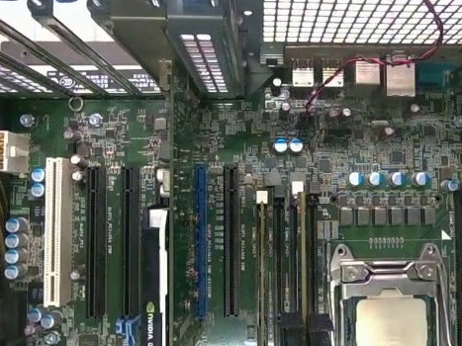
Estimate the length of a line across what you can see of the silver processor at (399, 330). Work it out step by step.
Actual size ~ 4.3 cm
Opposite edges: (355, 330), (426, 330)
Size in the image = 426 - 355 = 71 px
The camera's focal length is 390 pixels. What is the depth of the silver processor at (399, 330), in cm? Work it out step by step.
Distance from the camera = focal length * actual size / size in the image = 390 * 4.3 / 71 = 23.6 cm
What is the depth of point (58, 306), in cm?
23.5
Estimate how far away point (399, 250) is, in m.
0.244
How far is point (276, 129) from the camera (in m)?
0.246
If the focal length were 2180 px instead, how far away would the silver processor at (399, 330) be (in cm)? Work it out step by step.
Distance from the camera = focal length * actual size / size in the image = 2180 * 4.3 / 71 = 132.0 cm
